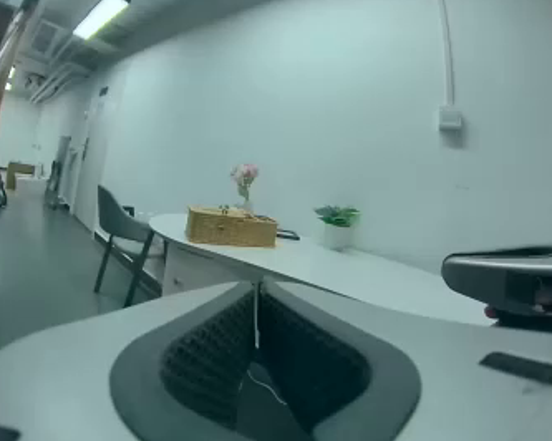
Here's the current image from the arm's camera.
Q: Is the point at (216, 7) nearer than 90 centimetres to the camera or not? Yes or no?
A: No.
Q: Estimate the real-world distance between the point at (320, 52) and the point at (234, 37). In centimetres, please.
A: 74.8 centimetres.
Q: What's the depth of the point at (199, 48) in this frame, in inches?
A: 65.2 inches.
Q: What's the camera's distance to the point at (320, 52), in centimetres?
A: 115.7 centimetres.
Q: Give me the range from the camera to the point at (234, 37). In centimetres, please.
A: 146.7 centimetres.
